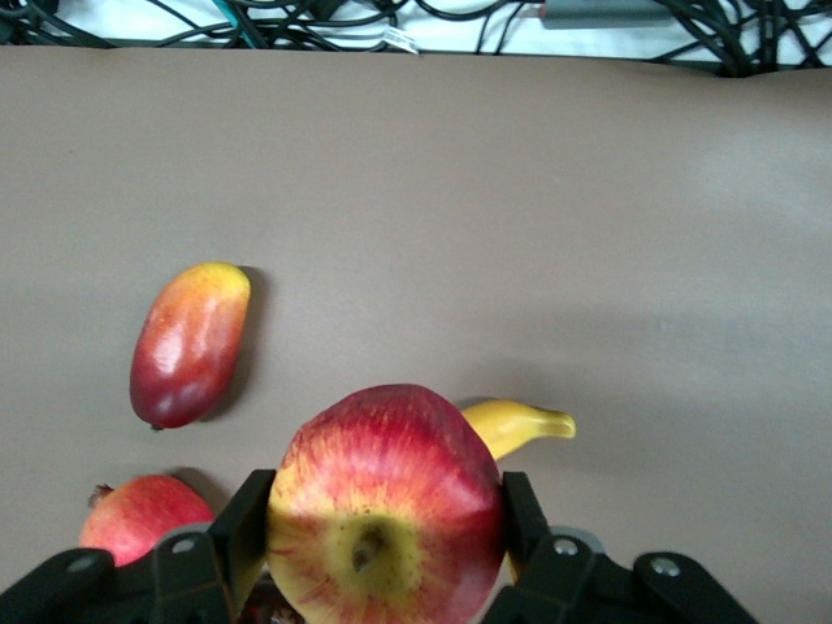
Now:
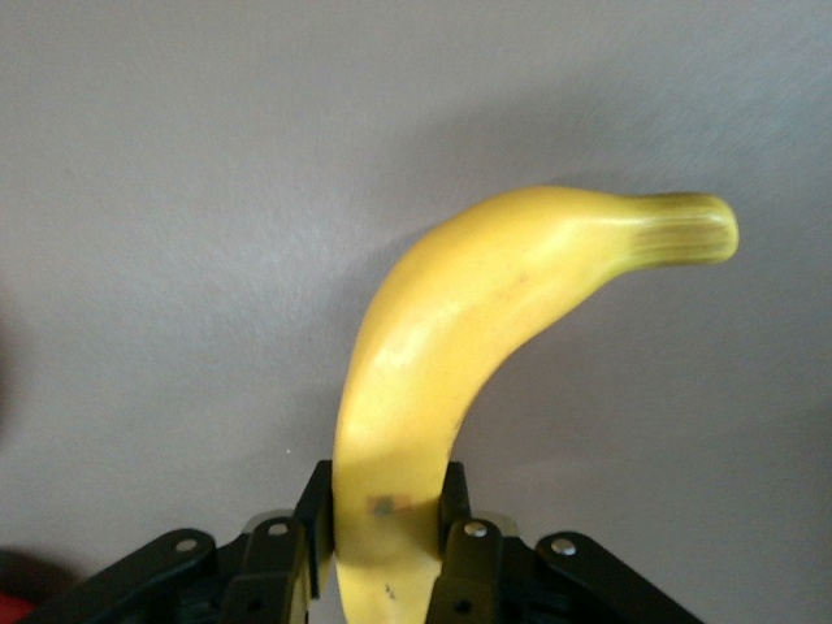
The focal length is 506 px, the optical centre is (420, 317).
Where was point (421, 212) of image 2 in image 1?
[489, 395]
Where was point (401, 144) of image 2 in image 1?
[491, 364]
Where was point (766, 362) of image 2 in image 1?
[614, 523]
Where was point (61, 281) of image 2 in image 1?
[308, 355]
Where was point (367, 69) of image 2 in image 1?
[490, 328]
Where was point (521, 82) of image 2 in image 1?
[551, 361]
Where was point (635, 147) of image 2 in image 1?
[588, 406]
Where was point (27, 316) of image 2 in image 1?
[282, 364]
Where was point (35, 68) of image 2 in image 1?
[348, 265]
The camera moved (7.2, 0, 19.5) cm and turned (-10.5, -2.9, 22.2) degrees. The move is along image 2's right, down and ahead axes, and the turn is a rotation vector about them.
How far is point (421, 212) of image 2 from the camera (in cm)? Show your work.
In image 1: (489, 395)
Lens distortion: small
With the camera's turn undone = (489, 395) rotated by (10.5, 2.9, -22.2) degrees = (521, 267)
Shift in x = 521 - 421 = 100 px
Pixels from centre = 521 - 420 = 101 px
Depth = (focal length * move right - pixels from centre * move ahead) / shift = (506 * 7.2 - 101 * 19.5) / 100 = (3643.2 - 1969.5) / 100 = 1673.7 / 100 = 16.7 cm
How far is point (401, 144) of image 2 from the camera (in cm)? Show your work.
In image 1: (491, 364)
Lens distortion: small
With the camera's turn undone = (491, 364) rotated by (10.5, 2.9, -22.2) degrees = (512, 238)
Shift in x = 512 - 401 = 111 px
Pixels from centre = 512 - 420 = 92 px
Depth = (focal length * move right - pixels from centre * move ahead) / shift = (506 * 7.2 - 92 * 19.5) / 111 = (3643.2 - 1794) / 111 = 1849.2 / 111 = 16.7 cm
